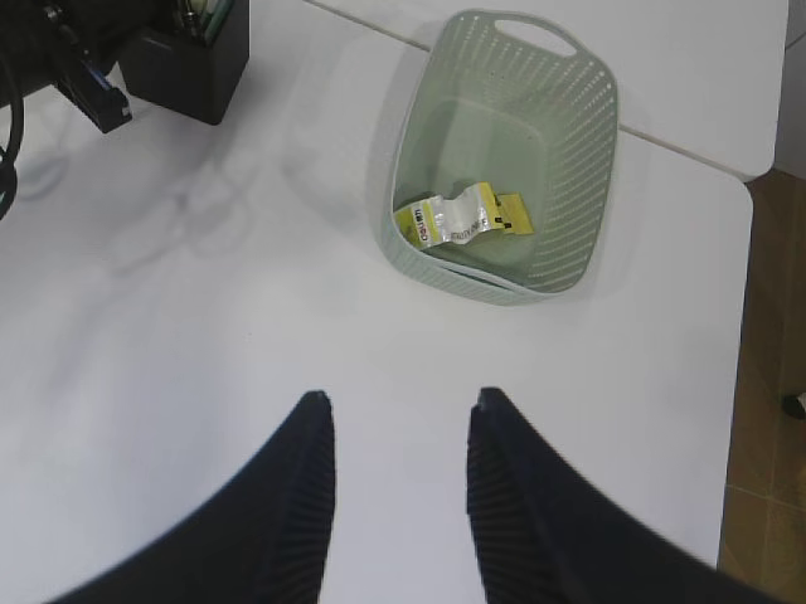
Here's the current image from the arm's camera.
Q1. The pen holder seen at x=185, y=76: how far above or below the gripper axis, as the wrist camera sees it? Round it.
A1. Up 2 cm.

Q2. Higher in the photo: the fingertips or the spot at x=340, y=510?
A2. The fingertips.

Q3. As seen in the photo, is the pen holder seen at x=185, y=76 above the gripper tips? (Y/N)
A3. Y.

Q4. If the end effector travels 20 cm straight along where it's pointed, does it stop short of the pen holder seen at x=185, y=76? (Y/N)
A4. Y.

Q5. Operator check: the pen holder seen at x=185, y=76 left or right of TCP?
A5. Left.

